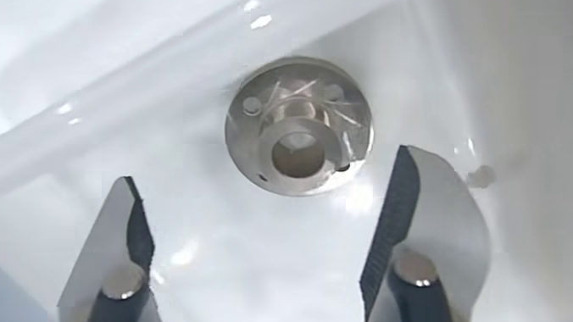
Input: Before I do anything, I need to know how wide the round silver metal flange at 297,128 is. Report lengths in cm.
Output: 5.6 centimeters
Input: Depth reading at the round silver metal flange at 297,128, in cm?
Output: 14.7 centimeters
